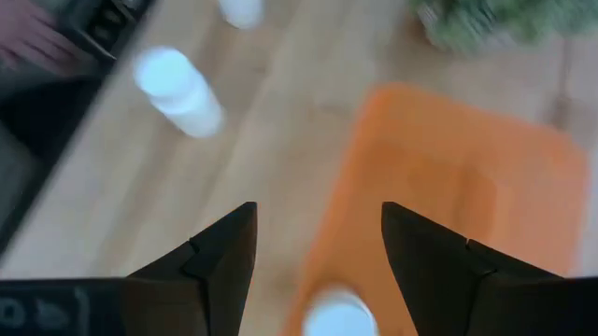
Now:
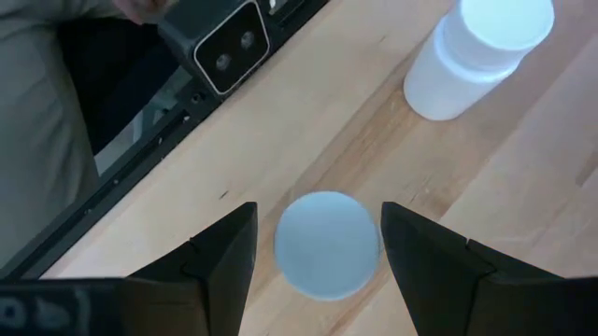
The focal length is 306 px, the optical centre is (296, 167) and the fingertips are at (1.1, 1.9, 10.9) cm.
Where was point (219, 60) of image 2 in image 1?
[103, 34]
